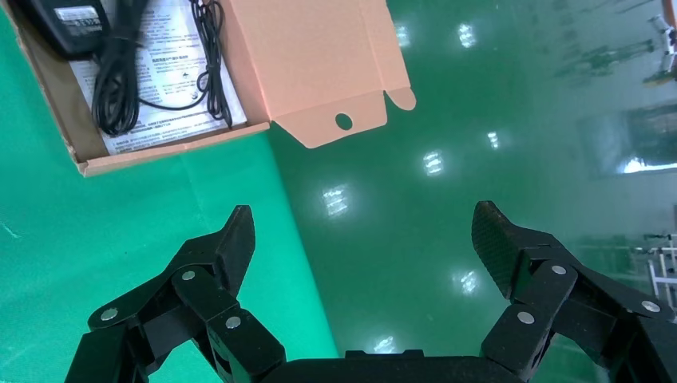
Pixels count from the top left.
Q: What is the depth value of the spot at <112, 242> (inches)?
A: 13 in
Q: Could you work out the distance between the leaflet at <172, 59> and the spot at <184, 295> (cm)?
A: 35 cm
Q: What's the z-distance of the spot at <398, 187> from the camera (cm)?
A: 58 cm
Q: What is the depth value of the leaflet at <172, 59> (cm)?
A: 37 cm
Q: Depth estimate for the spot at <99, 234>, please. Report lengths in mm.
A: 322 mm
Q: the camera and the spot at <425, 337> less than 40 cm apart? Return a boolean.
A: False
